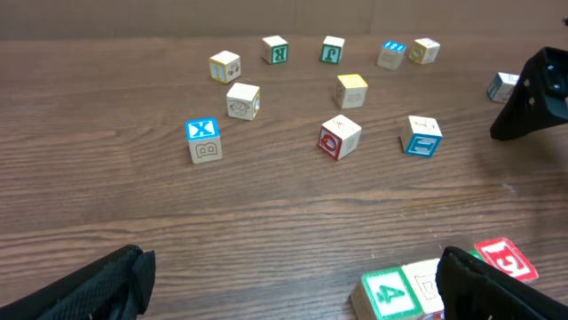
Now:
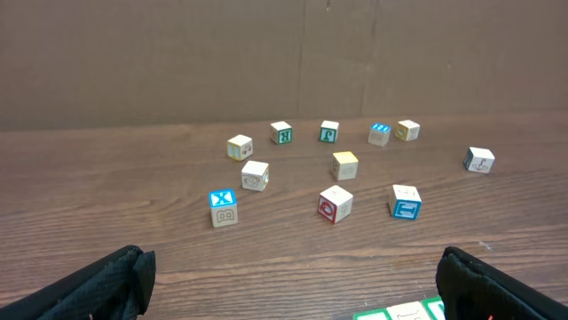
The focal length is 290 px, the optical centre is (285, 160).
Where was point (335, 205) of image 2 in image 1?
[339, 139]
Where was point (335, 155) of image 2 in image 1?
[339, 78]
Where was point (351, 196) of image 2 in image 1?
[358, 128]
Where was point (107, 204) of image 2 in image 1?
[63, 134]
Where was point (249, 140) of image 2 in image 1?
[237, 57]
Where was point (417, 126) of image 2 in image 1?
[437, 46]
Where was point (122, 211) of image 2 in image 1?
[82, 142]
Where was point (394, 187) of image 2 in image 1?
[410, 118]
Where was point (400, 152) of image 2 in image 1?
[415, 77]
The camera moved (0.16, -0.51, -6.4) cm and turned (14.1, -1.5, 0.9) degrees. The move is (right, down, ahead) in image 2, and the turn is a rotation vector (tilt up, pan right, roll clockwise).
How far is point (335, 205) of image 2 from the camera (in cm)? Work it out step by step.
Match in image 1: (339, 139)
Lens distortion: small
Without the rotation = (339, 139) rotated by (-14.1, 1.5, -0.9) degrees = (348, 210)
Shift in x = 348 - 335 = 13 px
Pixels from centre = 348 - 285 = 63 px
Depth = (focal length * move right - pixels from centre * move ahead) / shift = (290 * 0.16 - 63 * (-6.4)) / 13 = (46.4 - (-403.2)) / 13 = 449.6 / 13 = 34.6 cm
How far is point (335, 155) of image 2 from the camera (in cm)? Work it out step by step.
Match in image 1: (339, 78)
Lens distortion: small
Without the rotation = (339, 78) rotated by (-14.1, 1.5, -0.9) degrees = (344, 150)
Shift in x = 344 - 335 = 9 px, too small to triangulate
Depth: about 43.6 cm
